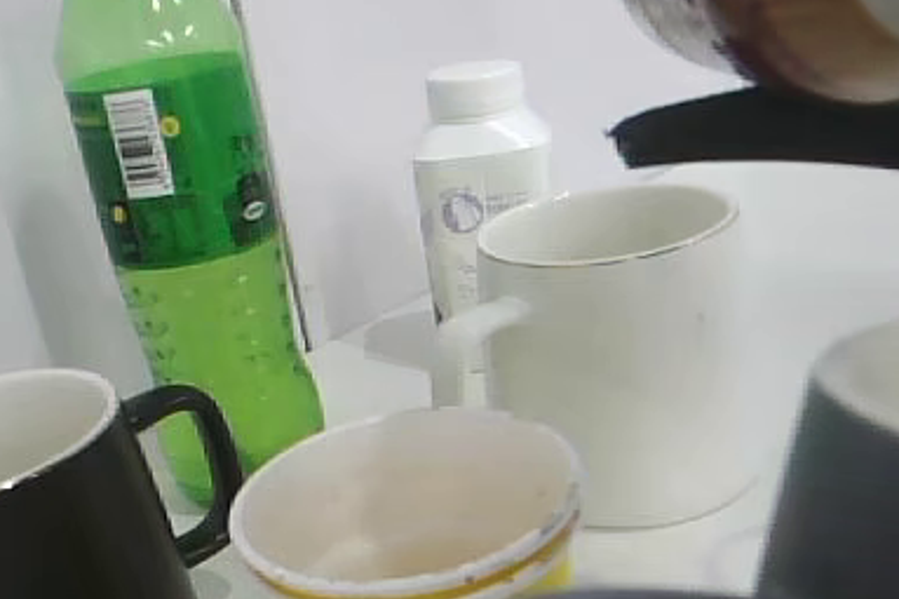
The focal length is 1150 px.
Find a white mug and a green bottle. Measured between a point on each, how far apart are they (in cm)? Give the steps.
White mug: at (606, 318), depth ~ 33.9 cm
Green bottle: at (153, 45), depth ~ 36.4 cm
Gap across the image ~ 16.3 cm
Depth gap = 36.4 - 33.9 = 2.5 cm
Distance = sqrt(gap across the image**2 + depth gap**2) = sqrt(16.3**2 + 2.5**2) = 16.5 cm
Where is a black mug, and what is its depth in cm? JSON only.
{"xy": [1, 564], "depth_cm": 26.2}
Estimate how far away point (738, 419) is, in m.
0.36
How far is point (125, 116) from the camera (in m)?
0.36
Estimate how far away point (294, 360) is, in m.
0.42
